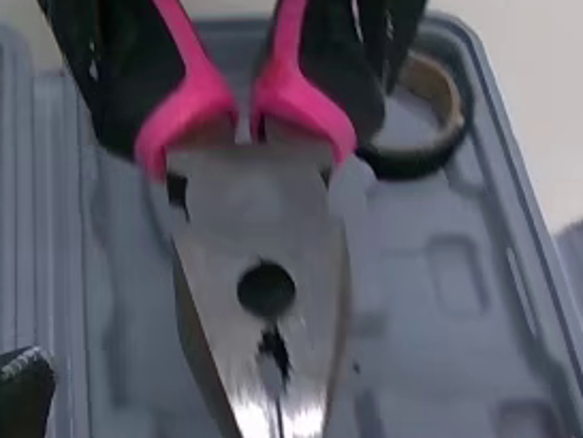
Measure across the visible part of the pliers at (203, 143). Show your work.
Actual size ≈ 4.3 cm
Endpoints: (106, 145), (364, 140)
Size in pixels = √((364 - 106)² + (145 - 140)²) = 258 px
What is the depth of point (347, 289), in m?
0.128
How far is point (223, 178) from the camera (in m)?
0.131
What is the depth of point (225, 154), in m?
0.133
